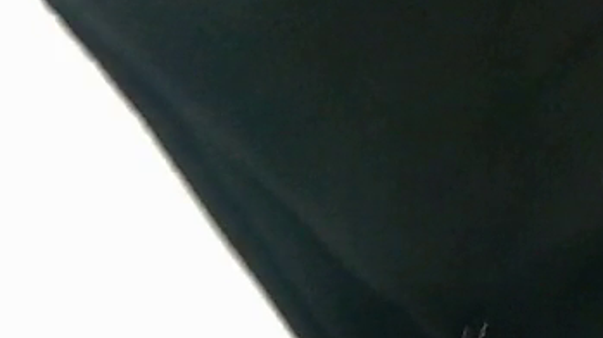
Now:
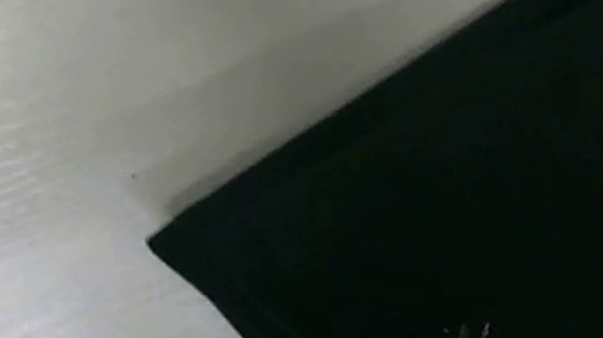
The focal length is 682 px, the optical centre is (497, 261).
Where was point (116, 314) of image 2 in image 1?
out of view
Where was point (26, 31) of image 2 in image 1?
out of view
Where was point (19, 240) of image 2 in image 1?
out of view
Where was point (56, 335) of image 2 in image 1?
out of view
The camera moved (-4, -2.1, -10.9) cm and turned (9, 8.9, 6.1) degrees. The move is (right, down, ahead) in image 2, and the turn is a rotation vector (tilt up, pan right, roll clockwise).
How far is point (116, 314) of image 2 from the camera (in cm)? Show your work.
In image 1: out of view, so can't triangulate
Depth ~ 17.4 cm
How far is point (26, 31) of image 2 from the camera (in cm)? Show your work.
In image 1: out of view, so can't triangulate
Depth ~ 13.9 cm
